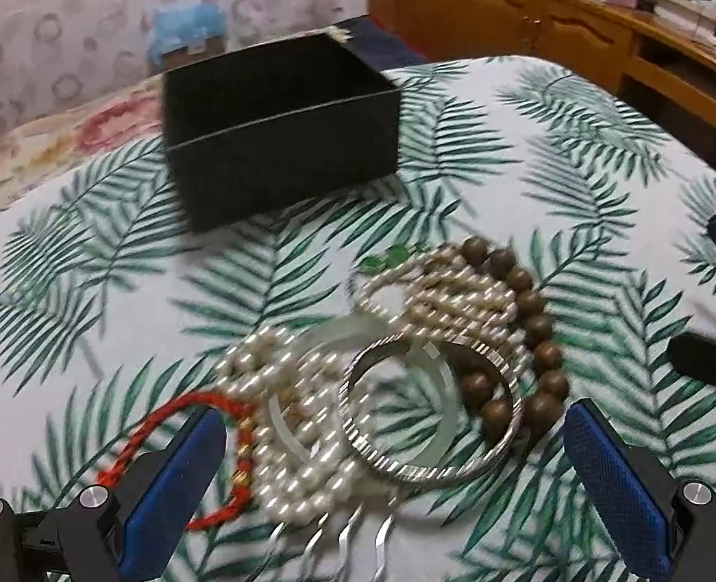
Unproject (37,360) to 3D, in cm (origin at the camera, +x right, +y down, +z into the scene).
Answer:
(-17.0, 3.6, 17.2)

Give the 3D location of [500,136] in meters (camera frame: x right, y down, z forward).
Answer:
(0.101, -0.113, 0.279)

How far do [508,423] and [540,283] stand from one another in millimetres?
83

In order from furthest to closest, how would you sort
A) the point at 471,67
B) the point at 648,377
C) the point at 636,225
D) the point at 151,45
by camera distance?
1. the point at 151,45
2. the point at 471,67
3. the point at 636,225
4. the point at 648,377

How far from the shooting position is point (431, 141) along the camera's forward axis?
272 millimetres

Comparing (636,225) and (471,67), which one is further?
(471,67)

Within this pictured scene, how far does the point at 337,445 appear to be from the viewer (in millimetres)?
131

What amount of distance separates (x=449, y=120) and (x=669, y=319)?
0.676 ft

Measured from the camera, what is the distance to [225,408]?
15.6cm

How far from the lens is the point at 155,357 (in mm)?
174

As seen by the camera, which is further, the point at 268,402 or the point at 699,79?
the point at 699,79

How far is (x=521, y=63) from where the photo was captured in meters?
0.378

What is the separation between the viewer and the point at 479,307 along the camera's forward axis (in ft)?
0.556

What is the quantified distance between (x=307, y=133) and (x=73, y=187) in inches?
8.01

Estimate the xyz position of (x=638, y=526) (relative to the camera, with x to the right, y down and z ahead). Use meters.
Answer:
(0.054, 0.047, 0.060)

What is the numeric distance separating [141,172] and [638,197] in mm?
348

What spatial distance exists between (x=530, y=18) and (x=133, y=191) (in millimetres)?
1482

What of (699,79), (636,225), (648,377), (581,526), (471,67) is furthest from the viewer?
(699,79)

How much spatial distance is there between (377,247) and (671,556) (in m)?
0.183

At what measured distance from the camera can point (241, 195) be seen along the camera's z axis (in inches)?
8.42

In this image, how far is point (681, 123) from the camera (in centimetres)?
96.6

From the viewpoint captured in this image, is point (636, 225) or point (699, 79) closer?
point (636, 225)

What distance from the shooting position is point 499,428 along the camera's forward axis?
14.0 centimetres
